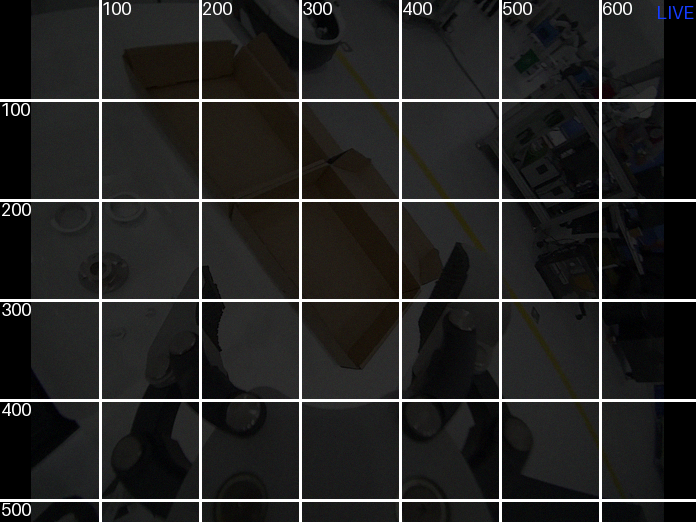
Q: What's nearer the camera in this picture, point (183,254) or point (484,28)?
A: point (183,254)
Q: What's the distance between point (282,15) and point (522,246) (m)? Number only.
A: 2.76
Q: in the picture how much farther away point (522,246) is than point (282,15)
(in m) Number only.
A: 1.02
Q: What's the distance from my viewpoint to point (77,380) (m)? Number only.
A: 0.27
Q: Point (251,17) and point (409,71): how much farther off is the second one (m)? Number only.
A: 0.97
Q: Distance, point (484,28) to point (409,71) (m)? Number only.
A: 3.65
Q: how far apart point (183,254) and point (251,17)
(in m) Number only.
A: 1.83
